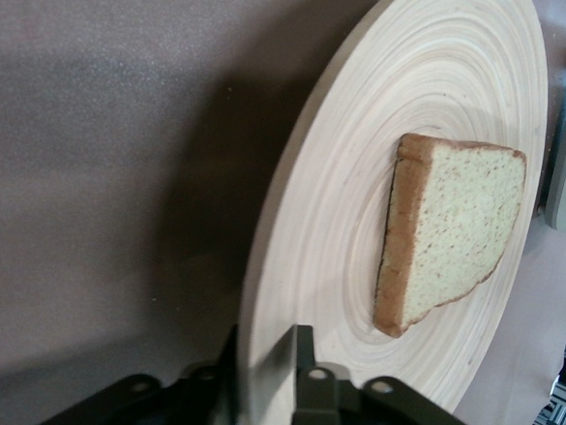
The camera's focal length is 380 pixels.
(1) Distance from camera to the spot at pixel [251, 109]: does it exceed 20cm? Reply YES or NO.
Solution: NO
(2) delta depth the spot at pixel [508, 343] vs the plate at pixel [322, 235] in cm? Reply in plain English.
Solution: Close to 39.7cm.
(3) Locate the toast with one point.
Solution: [448, 230]
(4) Compute the norm of the vector from the spot at pixel [104, 403] to the spot at pixel [124, 105]. In cm, please. Reply in plain English.
Solution: I get 8.8cm.
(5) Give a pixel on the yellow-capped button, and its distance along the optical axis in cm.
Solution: I don't see a yellow-capped button.
